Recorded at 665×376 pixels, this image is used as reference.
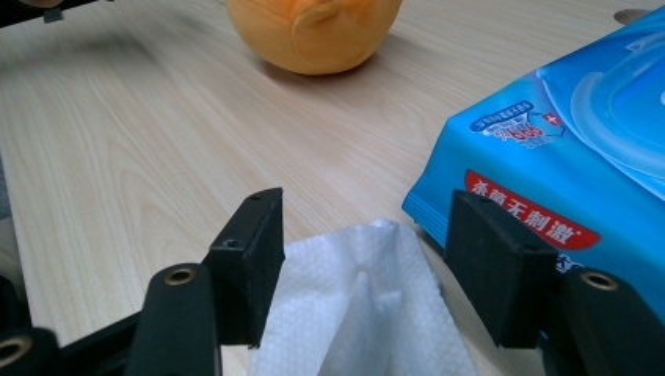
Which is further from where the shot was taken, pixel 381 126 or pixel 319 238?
pixel 381 126

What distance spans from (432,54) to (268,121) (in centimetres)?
16.3

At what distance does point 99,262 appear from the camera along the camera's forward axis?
0.186 meters

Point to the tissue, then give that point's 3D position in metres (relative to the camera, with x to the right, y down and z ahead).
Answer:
(361,329), at (0.011, 0.052, 0.125)

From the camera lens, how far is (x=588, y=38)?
30.5cm

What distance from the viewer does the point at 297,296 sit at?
0.156m

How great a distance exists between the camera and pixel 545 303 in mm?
67

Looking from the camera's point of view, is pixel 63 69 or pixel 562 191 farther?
pixel 63 69

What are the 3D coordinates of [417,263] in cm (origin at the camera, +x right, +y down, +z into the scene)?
(4.0, 3.6, 15.9)

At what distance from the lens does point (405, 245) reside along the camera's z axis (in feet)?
0.543

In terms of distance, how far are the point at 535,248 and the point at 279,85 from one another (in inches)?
10.33

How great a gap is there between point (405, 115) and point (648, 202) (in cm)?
15.8

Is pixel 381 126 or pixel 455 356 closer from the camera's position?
pixel 455 356

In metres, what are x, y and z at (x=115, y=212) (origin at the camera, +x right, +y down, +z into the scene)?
(-0.135, 0.015, 0.210)

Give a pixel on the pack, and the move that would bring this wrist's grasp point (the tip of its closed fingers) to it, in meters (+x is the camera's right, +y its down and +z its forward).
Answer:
[565,141], offset (0.084, -0.025, 0.023)

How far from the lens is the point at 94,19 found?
0.440 meters

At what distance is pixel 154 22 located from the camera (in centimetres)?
41.5

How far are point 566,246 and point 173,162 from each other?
0.753 ft

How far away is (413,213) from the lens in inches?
6.52
